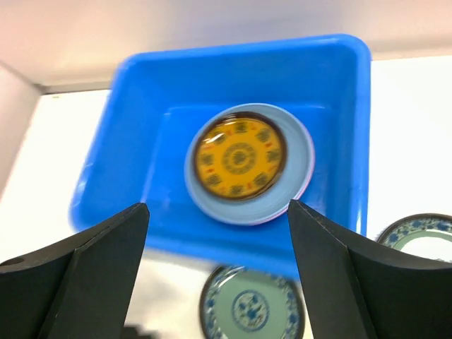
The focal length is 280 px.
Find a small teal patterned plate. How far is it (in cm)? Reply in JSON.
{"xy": [245, 304], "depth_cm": 39.7}
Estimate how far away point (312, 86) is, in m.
0.435
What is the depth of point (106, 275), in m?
0.098
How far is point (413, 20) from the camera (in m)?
0.398
